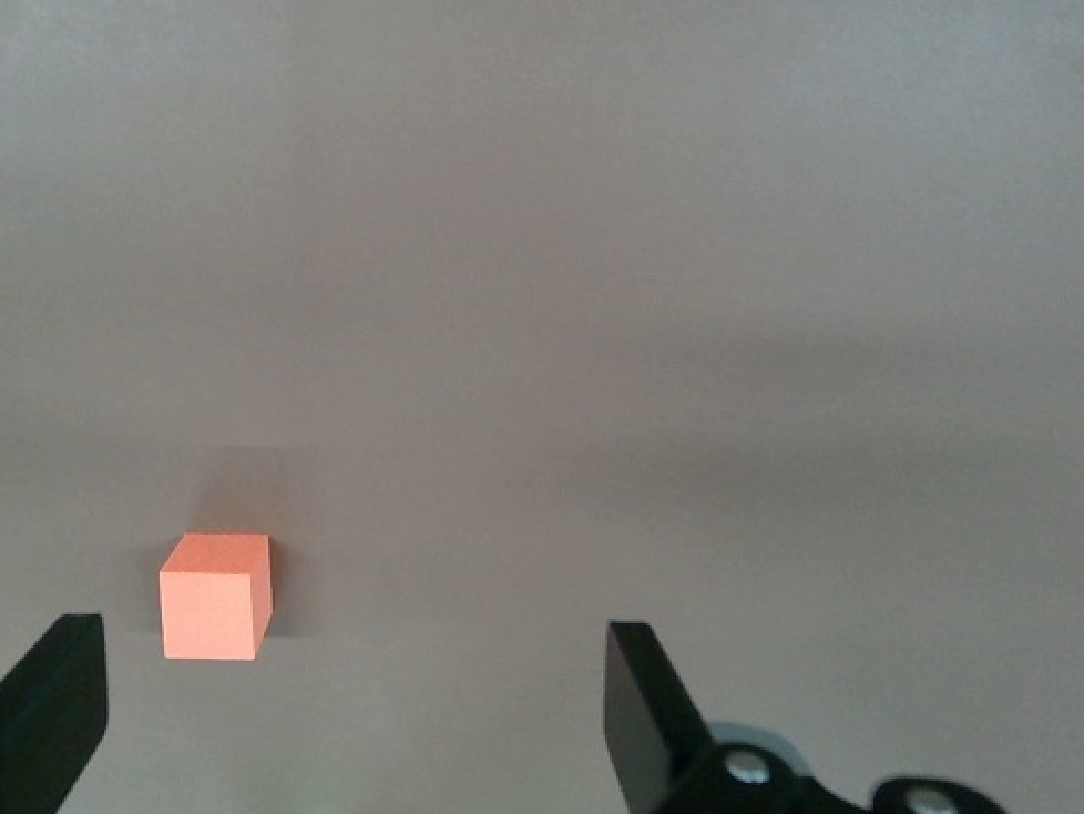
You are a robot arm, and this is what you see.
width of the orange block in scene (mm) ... 74
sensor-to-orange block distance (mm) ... 555
